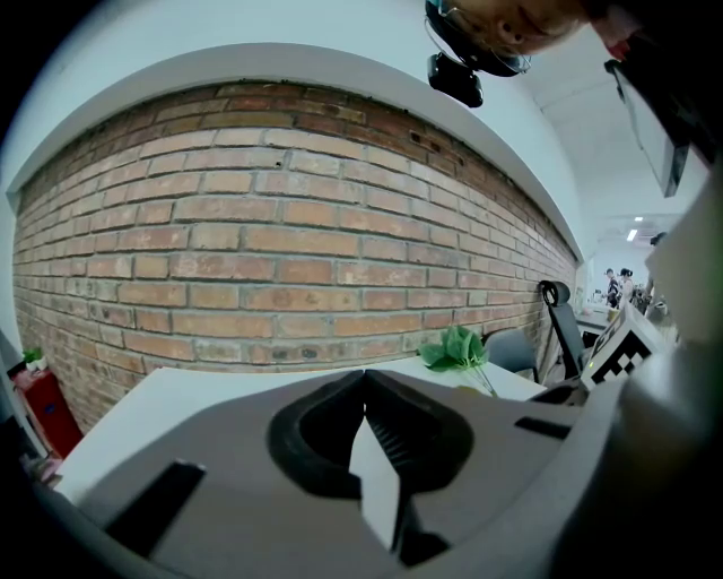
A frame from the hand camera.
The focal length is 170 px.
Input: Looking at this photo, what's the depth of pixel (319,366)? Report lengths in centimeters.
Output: Approximately 34.9 cm.
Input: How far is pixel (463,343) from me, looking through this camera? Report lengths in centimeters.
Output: I'd say 32.6 cm.
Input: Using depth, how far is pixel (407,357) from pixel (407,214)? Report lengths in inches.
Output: 14.4 in or so.
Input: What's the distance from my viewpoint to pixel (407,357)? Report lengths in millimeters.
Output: I'd estimate 421 mm.
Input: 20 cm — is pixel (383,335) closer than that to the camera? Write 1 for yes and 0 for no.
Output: 0
